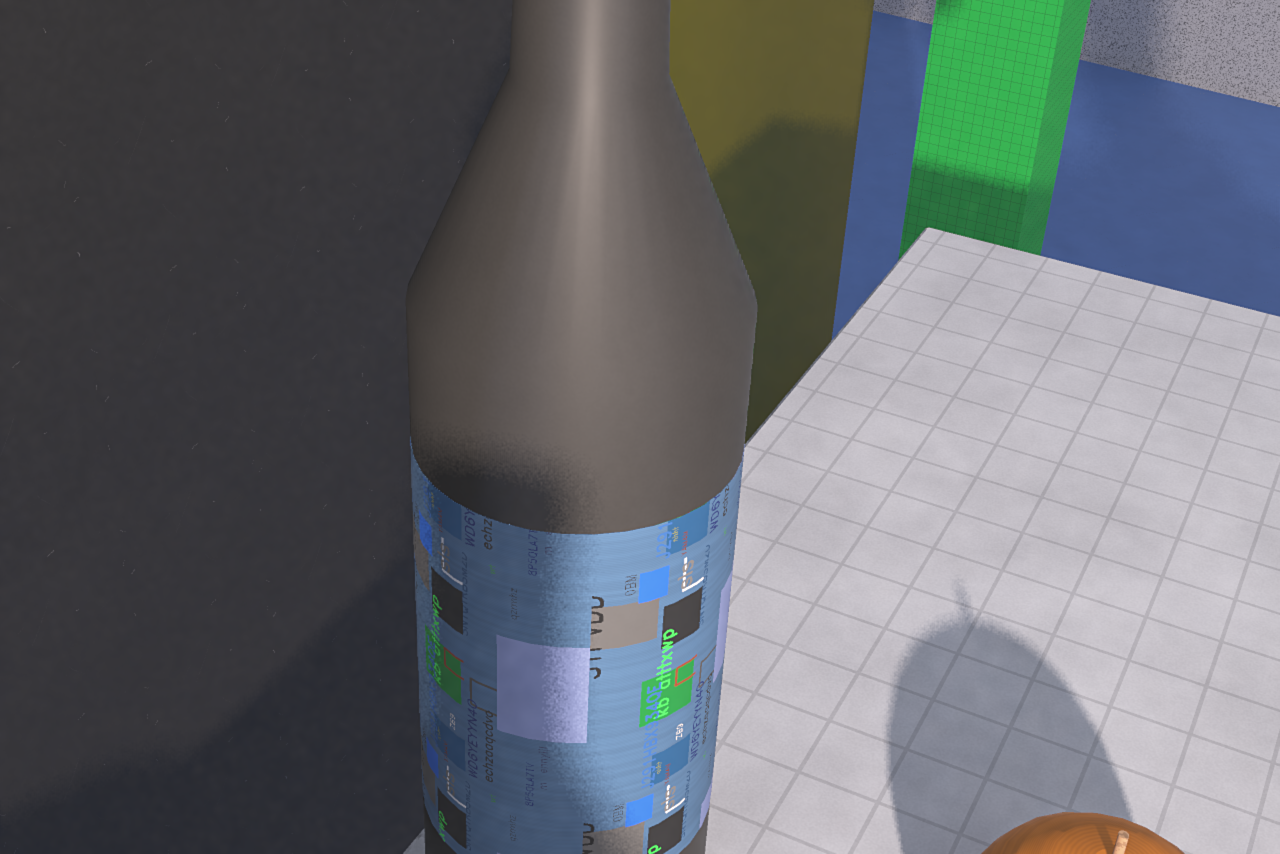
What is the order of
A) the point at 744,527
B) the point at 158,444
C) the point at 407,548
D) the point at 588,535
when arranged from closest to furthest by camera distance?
the point at 588,535 < the point at 744,527 < the point at 158,444 < the point at 407,548

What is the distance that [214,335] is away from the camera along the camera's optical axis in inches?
26.26

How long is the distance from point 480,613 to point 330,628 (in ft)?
1.52

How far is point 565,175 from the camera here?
328 mm

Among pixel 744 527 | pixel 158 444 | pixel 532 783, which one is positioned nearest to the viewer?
pixel 532 783

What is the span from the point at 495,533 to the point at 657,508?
35 mm

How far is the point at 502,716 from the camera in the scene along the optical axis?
38.7cm

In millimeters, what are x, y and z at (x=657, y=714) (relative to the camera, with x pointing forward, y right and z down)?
(392, 4, 67)

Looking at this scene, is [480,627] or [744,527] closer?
[480,627]

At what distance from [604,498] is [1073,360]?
0.42 m

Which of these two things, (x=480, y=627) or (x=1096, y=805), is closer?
(x=480, y=627)

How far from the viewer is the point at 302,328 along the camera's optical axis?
2.369 ft

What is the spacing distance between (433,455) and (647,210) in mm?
73

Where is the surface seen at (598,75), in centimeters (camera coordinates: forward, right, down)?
(32.2, -0.8, -6.7)

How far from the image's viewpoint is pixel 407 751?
938 mm

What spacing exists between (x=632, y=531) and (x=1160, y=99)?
290.9 centimetres

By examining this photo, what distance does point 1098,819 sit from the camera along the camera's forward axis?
417mm

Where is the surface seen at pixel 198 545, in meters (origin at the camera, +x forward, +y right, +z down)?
(0.699, -0.182, 0.049)

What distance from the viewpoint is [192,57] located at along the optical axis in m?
0.61

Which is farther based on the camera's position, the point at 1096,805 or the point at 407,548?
the point at 407,548

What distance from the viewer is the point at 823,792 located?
50.3 centimetres

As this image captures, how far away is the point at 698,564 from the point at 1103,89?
9.489 feet

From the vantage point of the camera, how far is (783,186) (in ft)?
6.18
